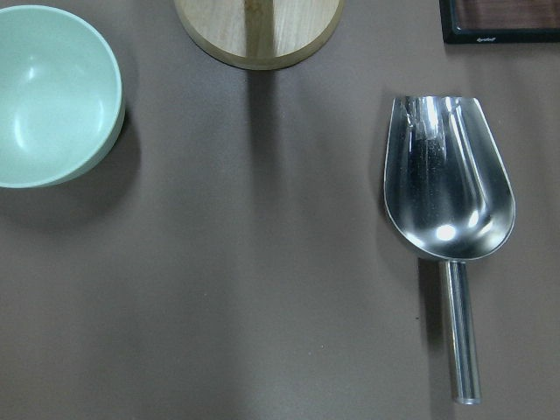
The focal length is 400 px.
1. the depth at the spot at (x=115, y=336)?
around 315 mm
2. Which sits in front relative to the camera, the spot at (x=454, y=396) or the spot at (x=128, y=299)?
the spot at (x=454, y=396)
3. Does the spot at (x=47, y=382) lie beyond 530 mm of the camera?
no
